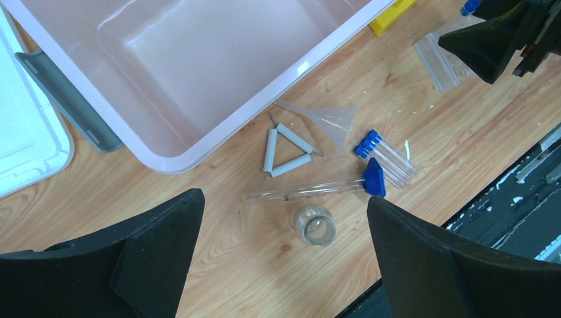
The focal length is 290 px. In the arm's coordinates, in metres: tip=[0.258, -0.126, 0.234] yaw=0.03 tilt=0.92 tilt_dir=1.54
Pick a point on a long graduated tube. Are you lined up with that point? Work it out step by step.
Long graduated tube: at (291, 192)
Going straight down, the gripper lands at: (273, 183)
Offset right in the image ≈ 0.024 m
Offset up in the image ≈ -0.012 m
Image right, in the arm's axes = (cos(yaw), sin(yaw)) = (cos(0.03), sin(0.03)) = (1.000, 0.030)
Image up, in the arm's axes = (-sin(yaw), cos(yaw)) = (-0.030, 1.000)
Move = offset right · image right + offset up · image up = 0.024 · (1.000, 0.030) + (-0.012) · (-0.030, 1.000) = (0.024, -0.011) m
Goal = tip + move = (0.258, -0.126) + (0.024, -0.011) = (0.282, -0.137) m
Length of the move = √(0.024² + (-0.011)²) = 0.026 m
Lined up (within 0.02 m)? 0.026 ≥ 0.02, so no
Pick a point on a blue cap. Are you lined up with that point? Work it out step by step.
Blue cap: at (372, 175)
Going straight down, the gripper lands at: (273, 183)
Offset right in the image ≈ 0.116 m
Offset up in the image ≈ 0.013 m
Image right, in the arm's axes = (cos(yaw), sin(yaw)) = (cos(0.03), sin(0.03)) = (1.000, 0.030)
Image up, in the arm's axes = (-sin(yaw), cos(yaw)) = (-0.030, 1.000)
Move = offset right · image right + offset up · image up = 0.116 · (1.000, 0.030) + 0.013 · (-0.030, 1.000) = (0.116, 0.016) m
Goal = tip + move = (0.258, -0.126) + (0.116, 0.016) = (0.374, -0.110) m
Length of the move = √(0.116² + 0.016²) = 0.117 m
Lined up (within 0.02 m)? 0.117 ≥ 0.02, so no
